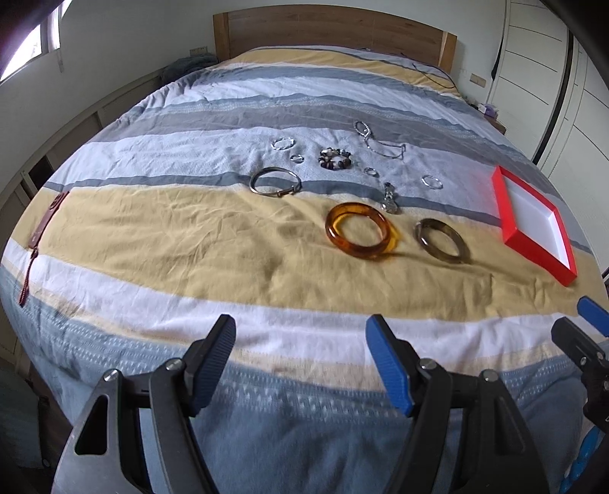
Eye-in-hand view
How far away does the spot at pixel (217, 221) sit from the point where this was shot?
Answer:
Looks like 26.2 cm.
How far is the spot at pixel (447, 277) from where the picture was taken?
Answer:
That's 22.3 cm.
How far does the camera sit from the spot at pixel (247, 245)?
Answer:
It's roughly 24.3 cm from the lens.
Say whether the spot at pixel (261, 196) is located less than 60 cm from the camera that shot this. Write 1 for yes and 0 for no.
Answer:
1
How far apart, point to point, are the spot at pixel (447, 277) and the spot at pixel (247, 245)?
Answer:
Approximately 22.4 cm.
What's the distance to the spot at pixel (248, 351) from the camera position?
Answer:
Approximately 17.7 cm.
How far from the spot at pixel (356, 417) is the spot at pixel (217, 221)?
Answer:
roughly 24.7 cm
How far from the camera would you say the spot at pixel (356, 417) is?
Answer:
14.5 cm, roughly.
